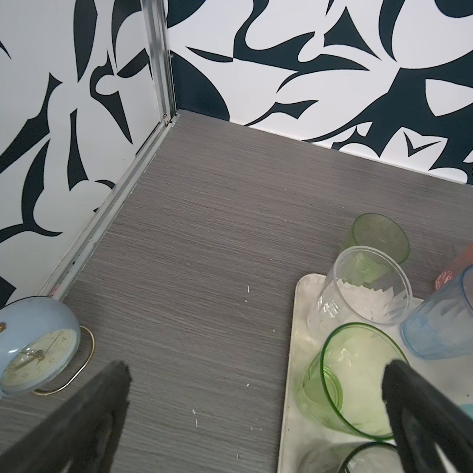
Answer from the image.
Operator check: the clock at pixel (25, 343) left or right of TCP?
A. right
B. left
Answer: B.
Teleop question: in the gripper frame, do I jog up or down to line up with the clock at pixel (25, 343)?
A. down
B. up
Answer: A.
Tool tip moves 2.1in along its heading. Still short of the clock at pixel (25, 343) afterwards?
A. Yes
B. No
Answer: A.
